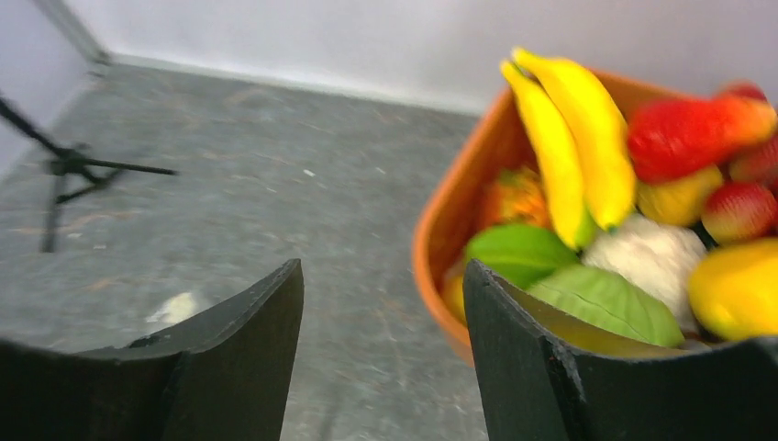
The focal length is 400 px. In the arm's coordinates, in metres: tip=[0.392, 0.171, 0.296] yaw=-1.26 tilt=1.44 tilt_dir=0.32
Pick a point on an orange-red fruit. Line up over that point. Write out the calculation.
Orange-red fruit: pixel (741, 206)
Going straight down, the gripper lands at: (412, 389)
Offset right in the picture ≈ 0.217 m
Offset up in the picture ≈ 0.074 m
Picture right, in the arm's axes = (cos(yaw), sin(yaw)) = (cos(-1.26), sin(-1.26)) = (0.306, -0.952)
Picture up, in the arm's axes = (-sin(yaw), cos(yaw)) = (0.952, 0.306)
Move = offset right * picture right + offset up * picture up = 0.217 * (0.306, -0.952) + 0.074 * (0.952, 0.306) = (0.137, -0.184) m
New position = tip + move = (0.392, 0.171) + (0.137, -0.184) = (0.529, -0.013) m
Distance to move = sqrt(0.137^2 + (-0.184)^2) = 0.229 m
Lined up to begin with (within 0.02 m)? 0.229 >= 0.02, so no
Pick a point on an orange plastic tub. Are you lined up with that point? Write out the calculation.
Orange plastic tub: pixel (498, 149)
Going straight down, the gripper lands at: (412, 389)
Offset right in the picture ≈ 0.091 m
Offset up in the picture ≈ 0.184 m
Picture right, in the arm's axes = (cos(yaw), sin(yaw)) = (cos(-1.26), sin(-1.26)) = (0.306, -0.952)
Picture up, in the arm's axes = (-sin(yaw), cos(yaw)) = (0.952, 0.306)
Move = offset right * picture right + offset up * picture up = 0.091 * (0.306, -0.952) + 0.184 * (0.952, 0.306) = (0.203, -0.030) m
New position = tip + move = (0.392, 0.171) + (0.203, -0.030) = (0.595, 0.141) m
Distance to move = sqrt(0.203^2 + (-0.030)^2) = 0.205 m
Lined up (within 0.02 m)? 0.205 >= 0.02, so no
